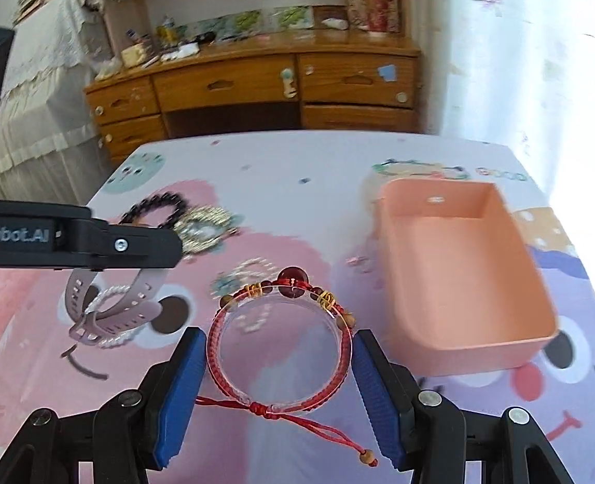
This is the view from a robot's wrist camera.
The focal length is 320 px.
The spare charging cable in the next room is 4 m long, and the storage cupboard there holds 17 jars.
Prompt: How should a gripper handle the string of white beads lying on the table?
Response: It should grip it gently and lift it slowly so that the string doesn't snap and the beads don't scatter.

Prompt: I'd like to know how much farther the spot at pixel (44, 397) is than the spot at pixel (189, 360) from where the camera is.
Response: Approx. 10.5 centimeters

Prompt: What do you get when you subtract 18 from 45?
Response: Subtracting 18 from 45 gives 27.

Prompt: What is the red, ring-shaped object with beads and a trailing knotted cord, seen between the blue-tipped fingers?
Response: It is a red cord bracelet with beads.

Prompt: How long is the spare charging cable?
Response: The spare charging cable is 4 m long.

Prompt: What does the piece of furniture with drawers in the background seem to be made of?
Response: It seems to be made of wood.

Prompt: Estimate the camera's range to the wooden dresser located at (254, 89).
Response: Approx. 89.1 centimeters

